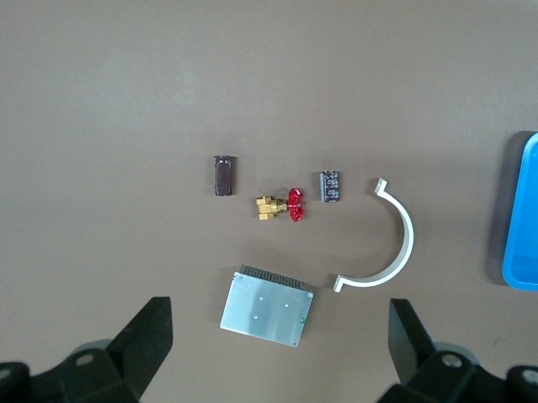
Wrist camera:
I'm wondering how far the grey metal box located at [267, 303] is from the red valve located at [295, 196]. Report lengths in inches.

roughly 7.0in

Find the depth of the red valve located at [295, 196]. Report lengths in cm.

It's about 56.7cm away.

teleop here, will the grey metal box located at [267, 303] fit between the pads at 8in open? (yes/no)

Yes.

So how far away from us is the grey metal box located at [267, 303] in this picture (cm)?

The grey metal box located at [267, 303] sits about 58.6cm away.

